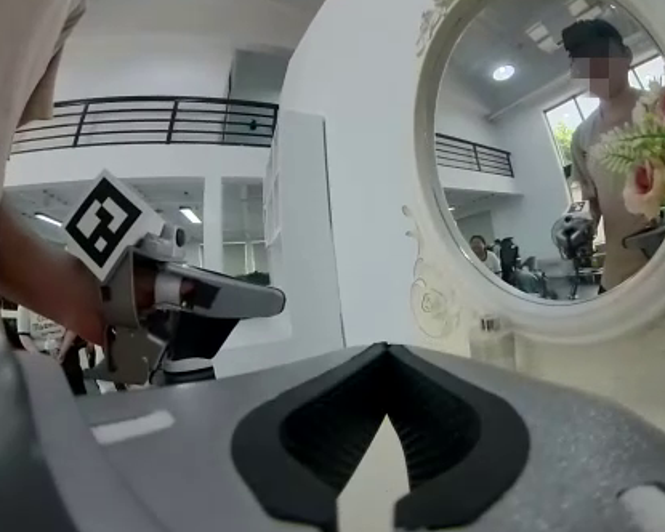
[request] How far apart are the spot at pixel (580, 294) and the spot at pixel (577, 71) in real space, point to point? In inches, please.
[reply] approx. 12.7in
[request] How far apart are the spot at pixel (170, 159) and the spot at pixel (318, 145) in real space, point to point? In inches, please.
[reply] approx. 108.1in
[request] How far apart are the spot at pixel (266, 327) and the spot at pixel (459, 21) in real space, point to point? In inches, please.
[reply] approx. 59.6in
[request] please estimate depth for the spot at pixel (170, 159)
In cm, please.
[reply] approx. 285.2cm
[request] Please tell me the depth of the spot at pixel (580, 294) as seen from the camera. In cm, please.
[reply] approx. 21.9cm
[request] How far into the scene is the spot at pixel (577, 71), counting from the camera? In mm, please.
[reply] approx. 159mm
